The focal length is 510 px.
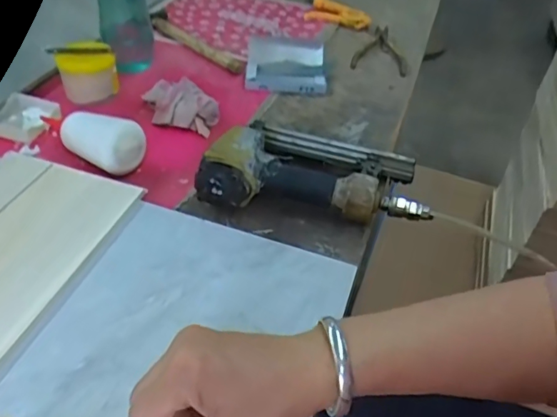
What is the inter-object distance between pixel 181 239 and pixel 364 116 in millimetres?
344

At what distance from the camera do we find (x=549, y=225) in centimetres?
59.3

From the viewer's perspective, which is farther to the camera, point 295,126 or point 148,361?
point 295,126

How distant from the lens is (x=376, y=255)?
77.6 cm

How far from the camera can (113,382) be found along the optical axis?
40.6 centimetres

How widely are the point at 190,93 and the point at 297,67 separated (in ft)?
0.65

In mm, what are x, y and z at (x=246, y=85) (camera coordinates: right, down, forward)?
(-48, -187, 774)

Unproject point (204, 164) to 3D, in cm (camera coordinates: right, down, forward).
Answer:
(-7.8, -4.7, 54.1)

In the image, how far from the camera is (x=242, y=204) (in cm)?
55.7

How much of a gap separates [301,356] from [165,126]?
469 millimetres

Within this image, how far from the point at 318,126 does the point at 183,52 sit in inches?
11.53

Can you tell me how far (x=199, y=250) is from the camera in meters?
0.51

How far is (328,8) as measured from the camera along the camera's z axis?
1021 millimetres

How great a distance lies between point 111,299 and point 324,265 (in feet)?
0.67

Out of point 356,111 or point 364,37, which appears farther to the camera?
point 364,37

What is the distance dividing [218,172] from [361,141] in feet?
0.81

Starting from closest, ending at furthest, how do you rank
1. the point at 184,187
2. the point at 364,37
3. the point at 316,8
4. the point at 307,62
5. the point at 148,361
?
the point at 148,361 < the point at 184,187 < the point at 307,62 < the point at 364,37 < the point at 316,8

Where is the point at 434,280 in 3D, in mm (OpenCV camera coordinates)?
(242, 113, 792)

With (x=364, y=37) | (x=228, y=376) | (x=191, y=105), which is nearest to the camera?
(x=228, y=376)

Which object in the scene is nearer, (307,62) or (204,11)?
(307,62)

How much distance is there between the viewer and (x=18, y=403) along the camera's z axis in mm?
386

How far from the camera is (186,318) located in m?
0.46

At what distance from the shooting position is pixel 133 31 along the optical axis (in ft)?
2.54
